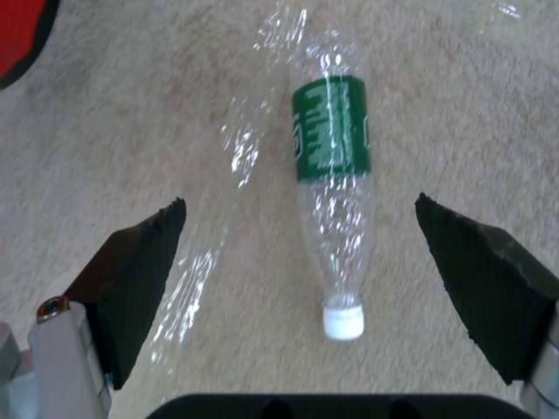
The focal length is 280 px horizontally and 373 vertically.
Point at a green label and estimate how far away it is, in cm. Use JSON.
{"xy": [331, 130], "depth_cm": 21.3}
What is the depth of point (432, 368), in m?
0.23
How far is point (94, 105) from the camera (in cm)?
27.5
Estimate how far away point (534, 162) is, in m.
0.24
